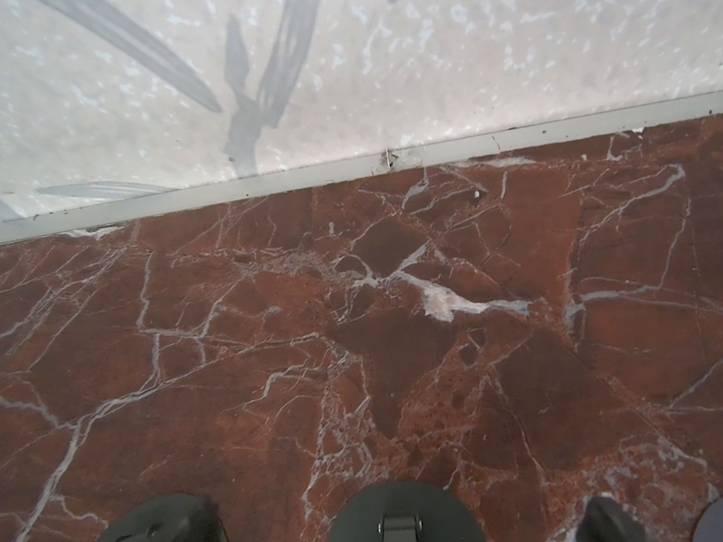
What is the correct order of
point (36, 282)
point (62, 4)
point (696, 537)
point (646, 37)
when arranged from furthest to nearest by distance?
1. point (36, 282)
2. point (646, 37)
3. point (62, 4)
4. point (696, 537)

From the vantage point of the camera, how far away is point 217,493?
0.717 feet

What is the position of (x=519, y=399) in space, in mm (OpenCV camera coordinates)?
(88, 67, 210)

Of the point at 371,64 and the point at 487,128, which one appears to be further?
the point at 487,128

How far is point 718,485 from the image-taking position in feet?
0.58

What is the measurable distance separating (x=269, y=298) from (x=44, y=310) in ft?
0.52

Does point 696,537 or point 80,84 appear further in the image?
point 80,84

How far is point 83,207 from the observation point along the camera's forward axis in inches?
13.63

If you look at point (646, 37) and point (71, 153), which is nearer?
point (646, 37)

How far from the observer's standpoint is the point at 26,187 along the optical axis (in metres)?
0.34

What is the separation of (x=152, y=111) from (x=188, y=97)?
0.03 meters

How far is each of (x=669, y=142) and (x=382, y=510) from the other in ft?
0.96

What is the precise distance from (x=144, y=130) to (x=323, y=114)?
0.413 ft

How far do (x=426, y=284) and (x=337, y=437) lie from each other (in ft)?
0.33

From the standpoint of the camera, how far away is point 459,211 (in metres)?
0.27

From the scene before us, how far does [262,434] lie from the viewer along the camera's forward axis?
0.23m

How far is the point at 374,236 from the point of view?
0.27m

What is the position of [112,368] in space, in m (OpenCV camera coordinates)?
(-0.156, 0.058, 0.263)

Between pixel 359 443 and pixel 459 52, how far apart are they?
9.41 inches

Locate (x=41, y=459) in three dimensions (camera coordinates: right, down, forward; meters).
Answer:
(-0.186, 0.104, 0.245)

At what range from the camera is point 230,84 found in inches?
10.78

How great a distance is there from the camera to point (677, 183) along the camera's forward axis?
0.815 ft

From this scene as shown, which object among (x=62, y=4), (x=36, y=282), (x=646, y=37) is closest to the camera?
(x=62, y=4)
